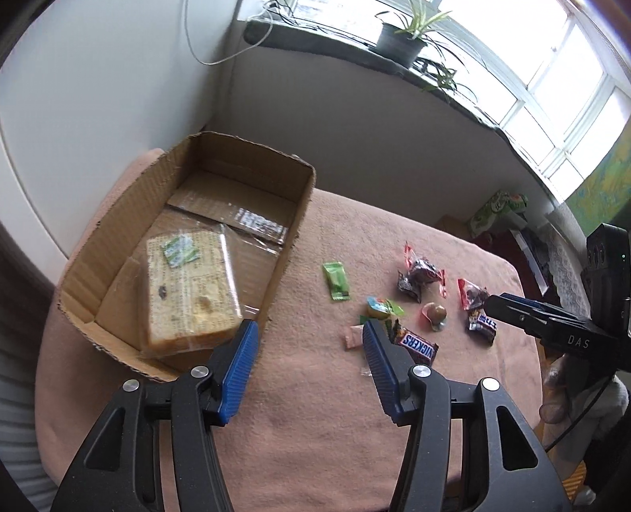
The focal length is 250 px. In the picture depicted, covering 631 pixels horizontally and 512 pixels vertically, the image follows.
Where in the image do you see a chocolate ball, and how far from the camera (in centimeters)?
[434, 312], 28.6 centimeters

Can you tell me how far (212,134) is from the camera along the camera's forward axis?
25.5 cm

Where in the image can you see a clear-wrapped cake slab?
(188, 291)

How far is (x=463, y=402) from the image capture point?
2.37 inches

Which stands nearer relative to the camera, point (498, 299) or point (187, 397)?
point (187, 397)

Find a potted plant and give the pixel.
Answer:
[401,38]

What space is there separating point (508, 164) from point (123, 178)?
3.705 feet

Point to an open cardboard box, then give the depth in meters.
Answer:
[116,219], 0.169 meters

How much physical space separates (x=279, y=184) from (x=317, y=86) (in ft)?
1.493

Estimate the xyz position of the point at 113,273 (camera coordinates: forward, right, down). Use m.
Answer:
(0.178, -0.197, 0.016)

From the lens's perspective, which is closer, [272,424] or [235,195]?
[272,424]

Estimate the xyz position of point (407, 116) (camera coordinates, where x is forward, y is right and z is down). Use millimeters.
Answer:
(611, 277, -417)

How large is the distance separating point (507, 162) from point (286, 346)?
0.998 meters

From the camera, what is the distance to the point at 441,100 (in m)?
0.543

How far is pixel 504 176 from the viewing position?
0.730 metres

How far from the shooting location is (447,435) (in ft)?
0.144

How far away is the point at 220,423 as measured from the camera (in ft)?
0.194

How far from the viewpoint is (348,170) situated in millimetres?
798

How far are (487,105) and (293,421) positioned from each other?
6.162 feet

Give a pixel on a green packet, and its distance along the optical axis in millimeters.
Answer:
[335, 281], 269 millimeters

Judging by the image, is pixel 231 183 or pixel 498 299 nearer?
pixel 498 299

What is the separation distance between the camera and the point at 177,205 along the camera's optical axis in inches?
9.80
